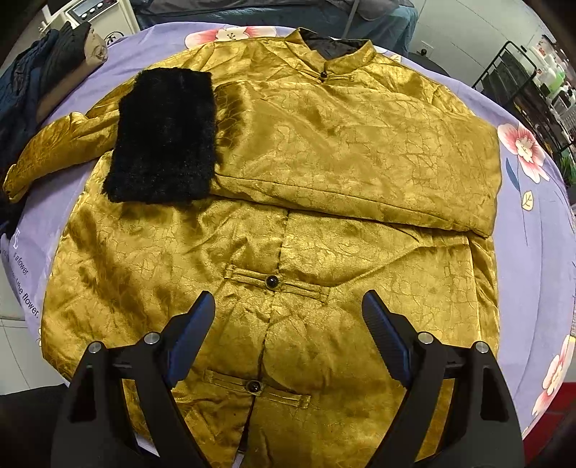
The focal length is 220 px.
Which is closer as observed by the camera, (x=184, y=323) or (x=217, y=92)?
(x=184, y=323)

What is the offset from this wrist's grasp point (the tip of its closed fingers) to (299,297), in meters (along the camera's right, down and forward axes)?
(0.009, 0.012, 0.036)

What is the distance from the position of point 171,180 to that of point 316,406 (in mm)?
215

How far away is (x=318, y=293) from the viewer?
164 millimetres

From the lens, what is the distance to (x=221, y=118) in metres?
0.182

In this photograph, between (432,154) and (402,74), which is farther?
(402,74)

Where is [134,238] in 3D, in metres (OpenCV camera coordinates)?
(-0.142, 0.004, 0.170)

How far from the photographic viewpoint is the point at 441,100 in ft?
0.724

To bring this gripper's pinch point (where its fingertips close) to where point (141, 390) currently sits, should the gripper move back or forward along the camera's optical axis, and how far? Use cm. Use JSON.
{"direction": "back", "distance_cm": 8.5}

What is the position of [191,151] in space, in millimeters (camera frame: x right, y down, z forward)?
(-76, -66, 156)

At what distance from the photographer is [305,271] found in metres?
0.170

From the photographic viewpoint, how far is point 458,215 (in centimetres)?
15.9

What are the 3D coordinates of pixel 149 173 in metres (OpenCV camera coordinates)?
(-0.114, -0.050, 0.153)

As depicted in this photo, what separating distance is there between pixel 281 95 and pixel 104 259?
24.3 centimetres

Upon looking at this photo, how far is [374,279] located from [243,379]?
0.428ft

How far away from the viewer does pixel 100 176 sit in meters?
0.177

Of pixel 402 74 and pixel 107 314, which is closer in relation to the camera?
pixel 107 314

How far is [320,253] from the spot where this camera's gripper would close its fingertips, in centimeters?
5.4

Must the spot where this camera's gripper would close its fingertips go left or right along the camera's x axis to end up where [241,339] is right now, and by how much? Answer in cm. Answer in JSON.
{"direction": "left", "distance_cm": 3.5}

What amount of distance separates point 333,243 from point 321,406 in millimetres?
134

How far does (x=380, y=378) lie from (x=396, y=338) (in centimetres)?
10.3

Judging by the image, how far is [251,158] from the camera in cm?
17.1

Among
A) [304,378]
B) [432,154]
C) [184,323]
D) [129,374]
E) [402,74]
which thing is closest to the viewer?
[129,374]

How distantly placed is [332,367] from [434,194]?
169 millimetres

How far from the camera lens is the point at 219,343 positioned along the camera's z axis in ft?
0.496

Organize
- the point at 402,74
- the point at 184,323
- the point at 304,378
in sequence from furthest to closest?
the point at 402,74 → the point at 304,378 → the point at 184,323

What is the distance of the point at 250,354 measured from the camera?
15.0 centimetres
